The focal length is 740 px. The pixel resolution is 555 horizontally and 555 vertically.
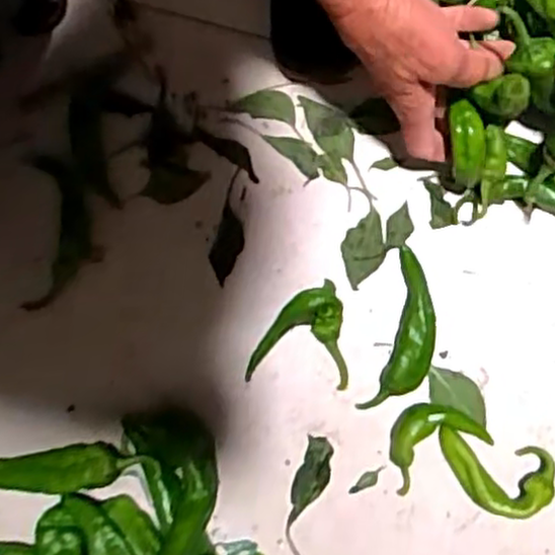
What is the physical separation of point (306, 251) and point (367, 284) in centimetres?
4.4

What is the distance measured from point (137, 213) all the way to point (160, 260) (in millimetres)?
35

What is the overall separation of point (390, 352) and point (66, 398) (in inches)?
7.86

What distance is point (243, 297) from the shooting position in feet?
1.589

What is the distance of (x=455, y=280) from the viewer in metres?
0.473

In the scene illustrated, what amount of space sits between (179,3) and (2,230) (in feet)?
0.625

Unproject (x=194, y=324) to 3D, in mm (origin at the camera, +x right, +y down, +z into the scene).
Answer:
(-50, 26, 486)

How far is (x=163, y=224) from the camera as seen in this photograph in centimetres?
49.5

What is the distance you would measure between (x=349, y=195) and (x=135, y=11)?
0.198 meters

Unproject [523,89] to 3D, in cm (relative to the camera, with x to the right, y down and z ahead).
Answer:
(13.6, -10.4, 38.9)

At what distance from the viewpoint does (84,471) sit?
1.503ft

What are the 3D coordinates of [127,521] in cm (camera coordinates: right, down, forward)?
(-8.3, 13.5, 47.0)

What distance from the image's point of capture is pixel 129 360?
0.489 metres

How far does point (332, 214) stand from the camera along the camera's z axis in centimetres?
48.2

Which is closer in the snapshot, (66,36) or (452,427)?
(452,427)

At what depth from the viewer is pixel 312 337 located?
1.561 ft

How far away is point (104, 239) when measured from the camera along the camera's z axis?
49.8 cm

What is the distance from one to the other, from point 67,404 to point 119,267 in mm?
86

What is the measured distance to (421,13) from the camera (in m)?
0.356
